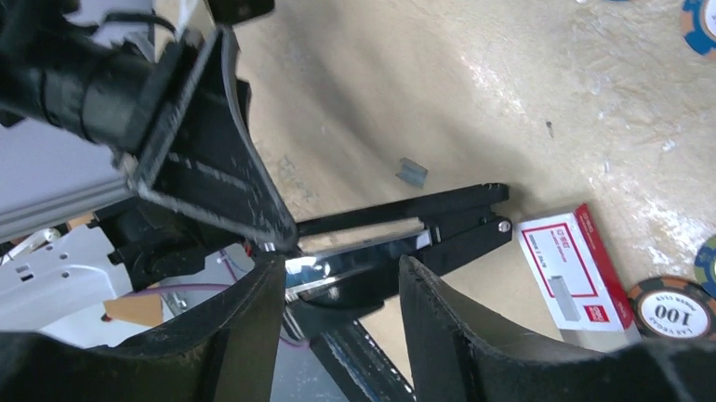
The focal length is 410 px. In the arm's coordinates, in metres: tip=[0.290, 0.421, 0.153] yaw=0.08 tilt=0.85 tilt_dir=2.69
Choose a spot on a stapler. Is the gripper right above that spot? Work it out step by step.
Stapler: pixel (425, 228)
Where the gripper would land: (481, 202)
Gap right in the picture ≈ -0.016 m
Gap up in the picture ≈ -0.012 m
Picture right, in the arm's axes = (cos(yaw), sin(yaw)) = (cos(0.08), sin(0.08)) = (0.997, 0.080)
Picture up, in the arm's axes = (-sin(yaw), cos(yaw)) = (-0.080, 0.997)
Move = gap right * picture right + gap up * picture up = -0.016 * (0.997, 0.080) + (-0.012) * (-0.080, 0.997) = (-0.015, -0.013) m
Target = tip + move = (0.290, 0.421) + (-0.015, -0.013) = (0.275, 0.408) m
Distance to move = sqrt((-0.015)^2 + (-0.013)^2) = 0.01985 m
Lined up (within 0.02 m)? 0.01985 < 0.02, so yes
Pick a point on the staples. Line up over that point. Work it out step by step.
Staples: pixel (413, 173)
Where the gripper would land: (481, 202)
Gap right in the picture ≈ -0.066 m
Gap up in the picture ≈ -0.005 m (measured parallel to the ground, though from here the point appears above the landing spot)
Picture right, in the arm's axes = (cos(yaw), sin(yaw)) = (cos(0.08), sin(0.08)) = (0.997, 0.080)
Picture up, in the arm's axes = (-sin(yaw), cos(yaw)) = (-0.080, 0.997)
Move = gap right * picture right + gap up * picture up = -0.066 * (0.997, 0.080) + (-0.005) * (-0.080, 0.997) = (-0.065, -0.010) m
Target = tip + move = (0.290, 0.421) + (-0.065, -0.010) = (0.225, 0.411) m
Distance to move = sqrt((-0.065)^2 + (-0.010)^2) = 0.066 m
Lined up before moving (within 0.02 m)? 0.066 >= 0.02, so no
